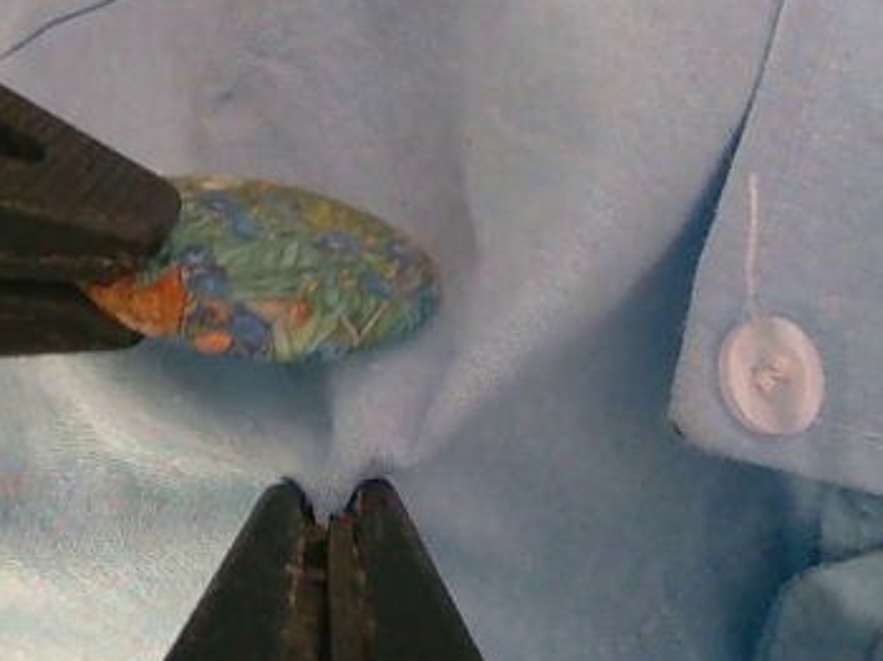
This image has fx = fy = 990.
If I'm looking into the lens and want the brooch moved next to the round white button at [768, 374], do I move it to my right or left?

Left

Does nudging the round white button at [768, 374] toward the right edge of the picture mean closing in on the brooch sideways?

No

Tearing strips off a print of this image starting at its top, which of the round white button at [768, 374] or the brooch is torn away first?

The brooch

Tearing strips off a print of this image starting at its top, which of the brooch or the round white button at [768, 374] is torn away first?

The brooch

